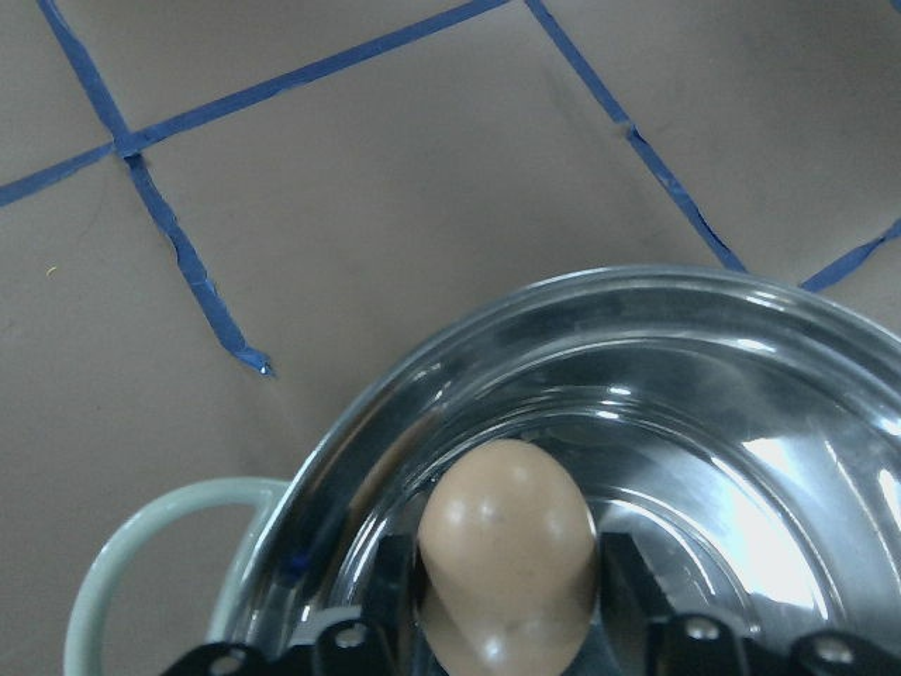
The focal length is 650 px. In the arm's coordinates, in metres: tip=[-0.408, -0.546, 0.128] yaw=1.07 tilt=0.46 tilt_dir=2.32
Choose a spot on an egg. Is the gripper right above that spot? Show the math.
Egg: pixel (508, 549)
Going straight down, the gripper lands at: (504, 574)
Gap right in the image: about -0.004 m
Gap up in the image: about 0.006 m
Image right, in the arm's axes = (cos(yaw), sin(yaw)) = (cos(1.07), sin(1.07)) = (0.480, 0.877)
Image up, in the arm's axes = (-sin(yaw), cos(yaw)) = (-0.877, 0.480)
Move = gap right * image right + gap up * image up = -0.004 * (0.480, 0.877) + 0.006 * (-0.877, 0.480) = (-0.007, -0.001) m
New position = tip + move = (-0.408, -0.546) + (-0.007, -0.001) = (-0.415, -0.547) m
Distance to move = sqrt((-0.007)^2 + (-0.001)^2) = 0.007 m
Lined up (within 0.02 m)? 0.007 < 0.02, so yes
